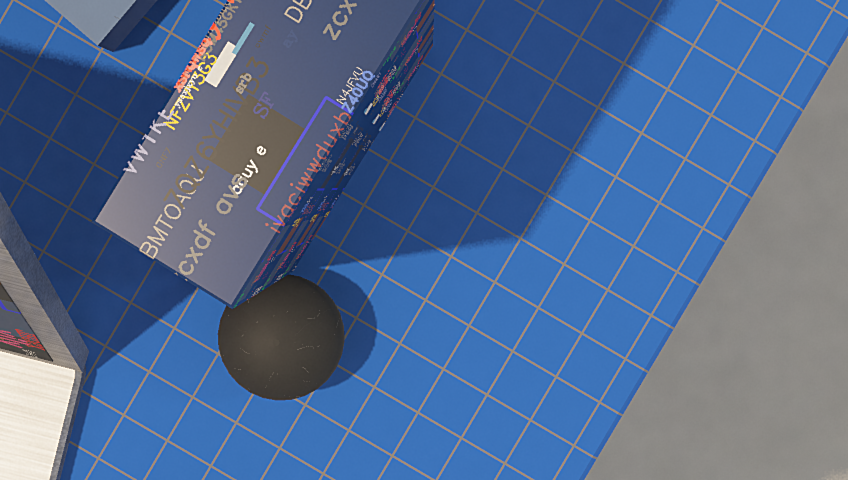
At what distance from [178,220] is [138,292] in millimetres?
200

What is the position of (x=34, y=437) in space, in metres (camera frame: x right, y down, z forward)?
(-0.136, 0.069, 0.608)

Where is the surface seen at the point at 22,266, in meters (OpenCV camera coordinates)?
(-0.108, 0.007, 0.471)

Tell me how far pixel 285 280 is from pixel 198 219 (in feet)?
0.54

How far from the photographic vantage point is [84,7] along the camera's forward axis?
1.923 feet

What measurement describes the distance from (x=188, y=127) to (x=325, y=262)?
0.20 metres

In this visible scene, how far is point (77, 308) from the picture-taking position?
618mm

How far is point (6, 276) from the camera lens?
1.577 feet

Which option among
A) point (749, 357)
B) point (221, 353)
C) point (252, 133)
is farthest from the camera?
point (749, 357)

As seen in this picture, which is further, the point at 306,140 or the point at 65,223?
the point at 65,223

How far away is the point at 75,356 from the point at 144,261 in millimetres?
48

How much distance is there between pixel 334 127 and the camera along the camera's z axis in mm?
423

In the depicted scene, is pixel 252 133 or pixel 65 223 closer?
pixel 252 133

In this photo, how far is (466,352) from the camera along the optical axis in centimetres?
61.9

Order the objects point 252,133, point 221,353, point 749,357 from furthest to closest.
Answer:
point 749,357, point 221,353, point 252,133

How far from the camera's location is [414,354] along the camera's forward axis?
61.9 centimetres

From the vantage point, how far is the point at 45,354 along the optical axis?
0.59m

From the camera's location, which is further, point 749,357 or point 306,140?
point 749,357

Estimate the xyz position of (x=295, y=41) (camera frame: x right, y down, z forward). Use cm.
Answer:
(-3.1, -4.8, 42.2)

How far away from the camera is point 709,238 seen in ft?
2.02

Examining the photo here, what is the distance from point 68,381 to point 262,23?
227 millimetres

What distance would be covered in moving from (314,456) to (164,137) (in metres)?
0.22

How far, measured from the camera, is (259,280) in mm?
460
